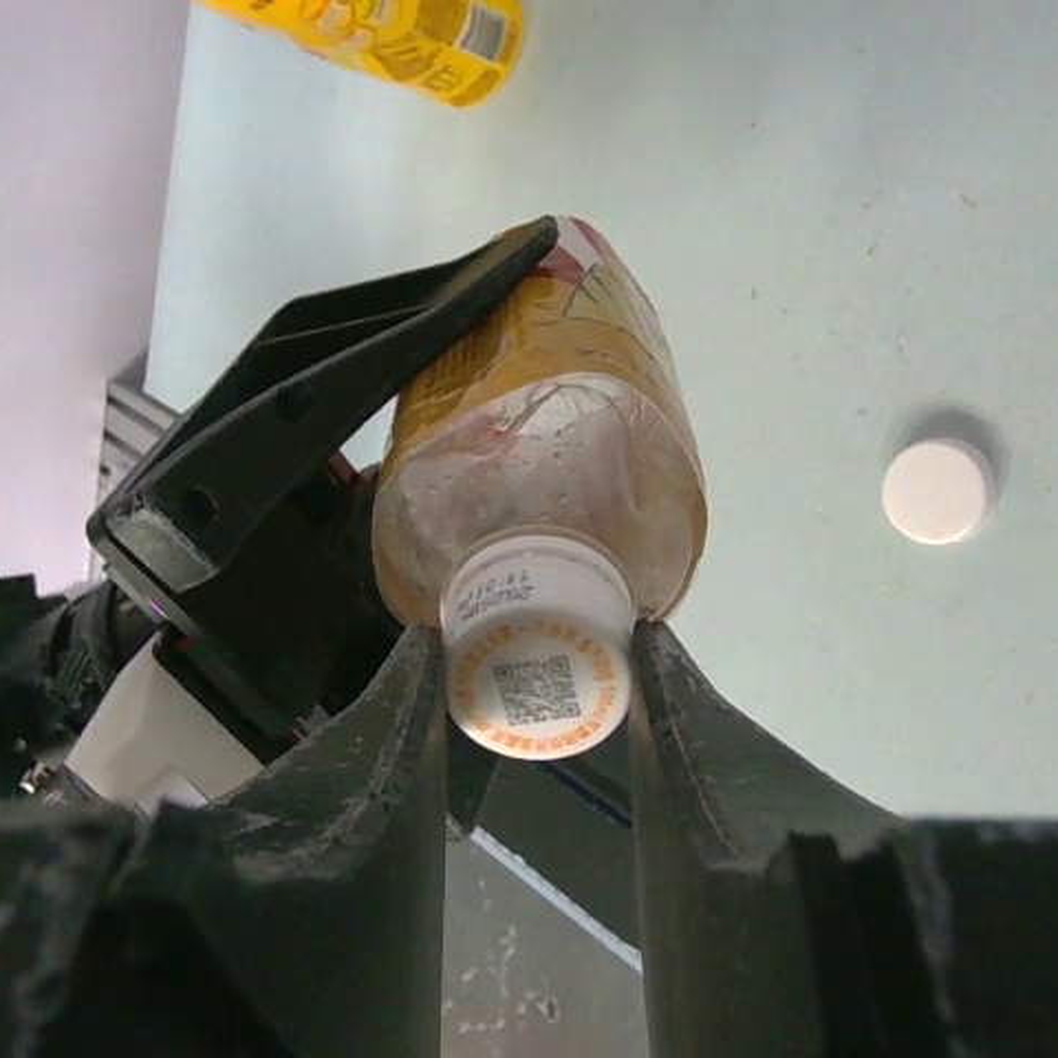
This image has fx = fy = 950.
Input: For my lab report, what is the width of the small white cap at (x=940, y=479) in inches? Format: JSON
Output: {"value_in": 1.5}
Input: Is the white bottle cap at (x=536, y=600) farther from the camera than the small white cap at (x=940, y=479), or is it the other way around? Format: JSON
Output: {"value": "small white cap"}
